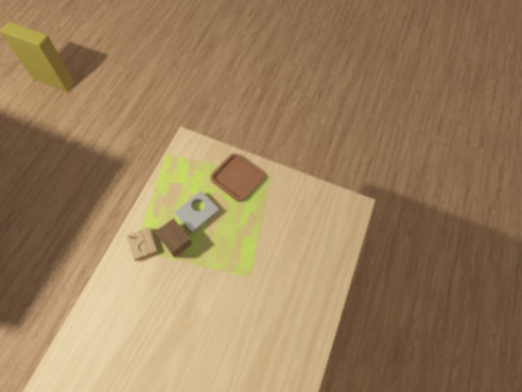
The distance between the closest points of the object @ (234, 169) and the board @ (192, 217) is 4.3 cm.
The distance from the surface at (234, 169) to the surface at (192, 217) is 18.5 cm.
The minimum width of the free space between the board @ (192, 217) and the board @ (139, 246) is 7.4 cm.
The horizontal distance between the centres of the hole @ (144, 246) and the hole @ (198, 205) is 17.4 cm.
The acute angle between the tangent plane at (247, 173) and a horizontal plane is 1°.
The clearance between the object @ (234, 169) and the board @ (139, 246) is 20.9 cm.
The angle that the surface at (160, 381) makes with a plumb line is 90°.
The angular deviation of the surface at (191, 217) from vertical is 90°.
